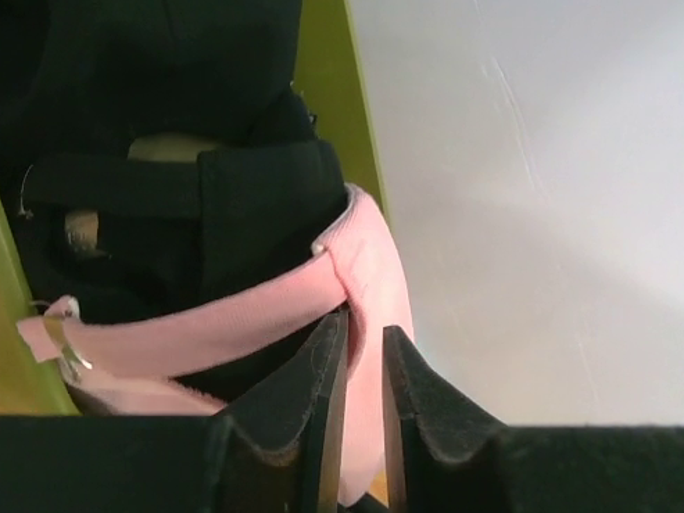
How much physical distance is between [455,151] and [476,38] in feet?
0.377

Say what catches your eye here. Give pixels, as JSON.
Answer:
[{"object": "black cap", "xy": [164, 40]}]

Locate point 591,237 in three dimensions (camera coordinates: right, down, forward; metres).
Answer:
(0.254, -0.019, 0.540)

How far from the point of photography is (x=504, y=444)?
0.113 feet

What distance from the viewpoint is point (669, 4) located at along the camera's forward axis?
0.382 m

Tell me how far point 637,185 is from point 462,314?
0.280 metres

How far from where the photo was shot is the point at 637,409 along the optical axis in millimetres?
689

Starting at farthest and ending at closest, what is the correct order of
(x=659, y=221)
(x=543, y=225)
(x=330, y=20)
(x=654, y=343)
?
1. (x=654, y=343)
2. (x=543, y=225)
3. (x=659, y=221)
4. (x=330, y=20)

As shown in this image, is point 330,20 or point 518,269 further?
point 518,269

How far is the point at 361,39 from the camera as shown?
0.497 metres

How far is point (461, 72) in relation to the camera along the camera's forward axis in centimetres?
47.9

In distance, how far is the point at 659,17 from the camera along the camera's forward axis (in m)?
0.389

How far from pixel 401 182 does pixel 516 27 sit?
7.98 inches

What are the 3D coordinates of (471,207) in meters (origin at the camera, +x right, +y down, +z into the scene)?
(0.138, -0.053, 0.575)

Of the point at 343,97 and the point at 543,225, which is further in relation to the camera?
the point at 543,225

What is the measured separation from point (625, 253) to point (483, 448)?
1.871 feet

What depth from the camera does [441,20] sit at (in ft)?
1.492

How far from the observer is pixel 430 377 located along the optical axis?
10.0 centimetres
